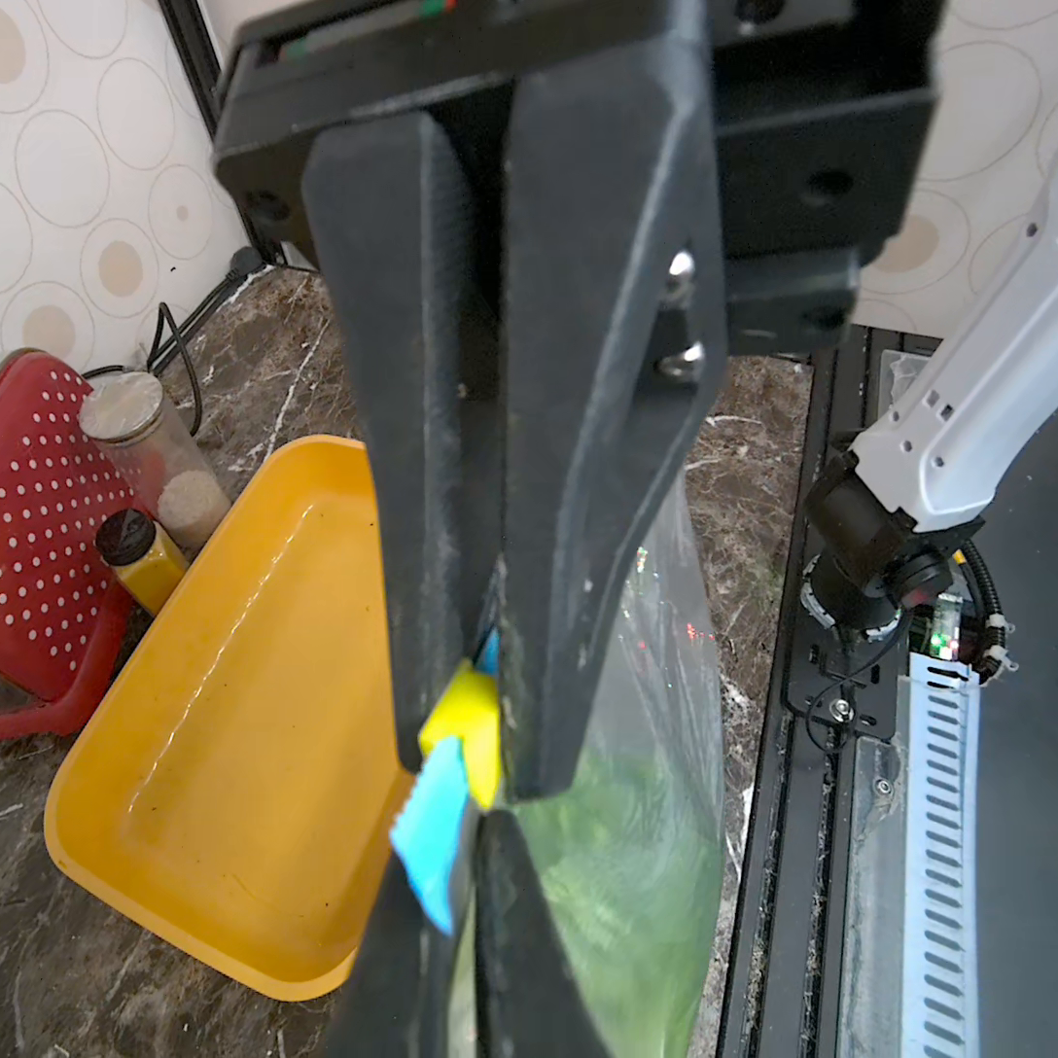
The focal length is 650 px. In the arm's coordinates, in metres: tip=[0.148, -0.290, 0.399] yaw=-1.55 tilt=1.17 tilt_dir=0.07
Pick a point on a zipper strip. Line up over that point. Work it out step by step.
Zipper strip: at (430, 835)
Where the gripper would land: (542, 1001)
Offset right in the picture ≈ 0.001 m
Offset up in the picture ≈ -0.004 m
Picture right, in the arm's axes = (cos(yaw), sin(yaw)) = (cos(-1.55), sin(-1.55)) = (0.021, -1.000)
Picture up, in the arm's axes = (-sin(yaw), cos(yaw)) = (1.000, 0.021)
Move = offset right × picture right + offset up × picture up = 0.001 × (0.021, -1.000) + (-0.004) × (1.000, 0.021) = (-0.004, -0.001) m
New position = tip + move = (0.148, -0.290) + (-0.004, -0.001) = (0.144, -0.291) m
Distance to move = √((-0.004)² + (-0.001)²) = 0.004 m
Lined up to begin with (within 0.02 m)? 0.004 < 0.02, so yes
